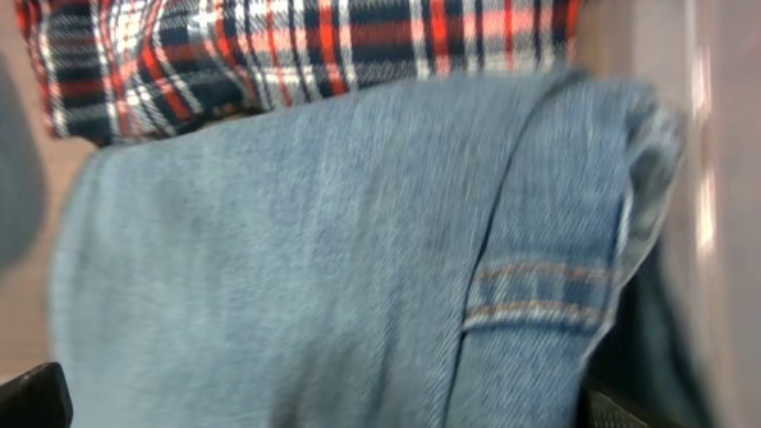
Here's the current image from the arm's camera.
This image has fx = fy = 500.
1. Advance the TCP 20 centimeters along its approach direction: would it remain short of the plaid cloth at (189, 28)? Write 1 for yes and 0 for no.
0
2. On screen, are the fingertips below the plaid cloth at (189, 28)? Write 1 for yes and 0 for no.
1.
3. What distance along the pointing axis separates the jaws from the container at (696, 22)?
5.4 inches or so.
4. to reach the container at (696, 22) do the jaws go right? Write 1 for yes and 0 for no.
1
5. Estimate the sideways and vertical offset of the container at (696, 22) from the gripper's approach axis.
The in-plane displacement from the gripper axis to the container at (696, 22) amounts to 5.9 inches to the right and 2.3 inches up.
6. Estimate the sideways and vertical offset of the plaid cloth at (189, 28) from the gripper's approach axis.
It's 1.8 inches to the left and 2.2 inches up.
